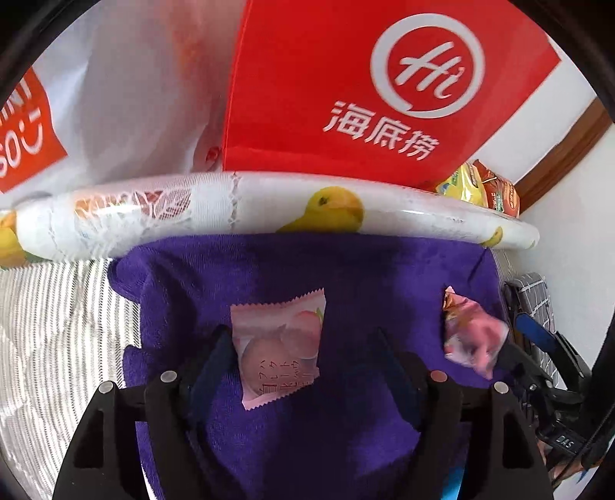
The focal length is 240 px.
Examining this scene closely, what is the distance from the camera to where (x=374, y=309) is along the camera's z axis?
0.18 metres

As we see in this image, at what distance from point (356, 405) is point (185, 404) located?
0.13m

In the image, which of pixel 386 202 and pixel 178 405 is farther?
pixel 386 202

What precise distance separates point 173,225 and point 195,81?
0.327ft

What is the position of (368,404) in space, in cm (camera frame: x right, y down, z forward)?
(4.8, 10.3, 15.0)

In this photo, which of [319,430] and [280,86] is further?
[319,430]

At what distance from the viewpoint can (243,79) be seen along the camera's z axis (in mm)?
97

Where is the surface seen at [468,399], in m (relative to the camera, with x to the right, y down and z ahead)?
(0.060, 0.049, 0.060)

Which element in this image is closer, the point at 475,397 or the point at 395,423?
the point at 475,397

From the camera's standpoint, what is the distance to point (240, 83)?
0.328 ft

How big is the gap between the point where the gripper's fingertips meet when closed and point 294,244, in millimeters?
53

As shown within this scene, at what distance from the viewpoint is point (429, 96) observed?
111 millimetres

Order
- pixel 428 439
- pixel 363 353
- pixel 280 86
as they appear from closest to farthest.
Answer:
pixel 428 439 → pixel 280 86 → pixel 363 353

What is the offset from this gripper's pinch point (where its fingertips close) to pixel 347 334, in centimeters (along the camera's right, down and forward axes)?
(3.3, 1.5, 3.8)

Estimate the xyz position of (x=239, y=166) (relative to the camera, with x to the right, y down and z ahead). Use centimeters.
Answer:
(-4.8, -7.6, 16.3)

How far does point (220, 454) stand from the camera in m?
0.10

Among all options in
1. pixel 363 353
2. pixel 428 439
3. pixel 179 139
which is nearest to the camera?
pixel 428 439

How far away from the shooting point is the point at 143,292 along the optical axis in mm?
104

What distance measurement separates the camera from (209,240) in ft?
0.42

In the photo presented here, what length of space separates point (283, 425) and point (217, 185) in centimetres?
15.1

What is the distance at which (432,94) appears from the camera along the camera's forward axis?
0.11m

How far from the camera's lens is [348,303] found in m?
0.18

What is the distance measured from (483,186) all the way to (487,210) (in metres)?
0.14

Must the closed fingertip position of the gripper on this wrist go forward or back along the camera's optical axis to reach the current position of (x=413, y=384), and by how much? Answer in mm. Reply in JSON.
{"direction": "back", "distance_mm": 61}

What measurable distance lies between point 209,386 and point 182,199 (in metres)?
0.09

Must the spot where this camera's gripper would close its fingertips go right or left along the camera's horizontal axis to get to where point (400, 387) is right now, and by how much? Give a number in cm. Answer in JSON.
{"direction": "right", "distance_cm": 3.8}

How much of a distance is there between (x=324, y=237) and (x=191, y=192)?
0.09 meters
